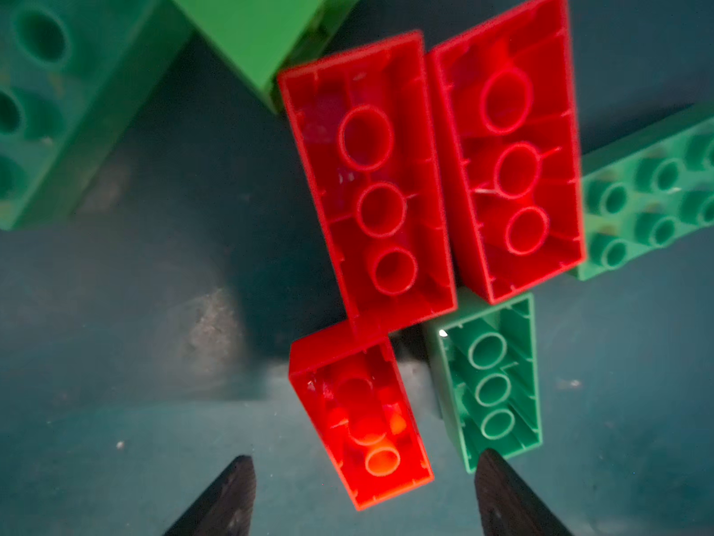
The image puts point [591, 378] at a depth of 0.138m.
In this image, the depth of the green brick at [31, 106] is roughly 0.063m.
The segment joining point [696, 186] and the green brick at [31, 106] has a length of 0.178m.
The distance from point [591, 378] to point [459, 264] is 0.102m.
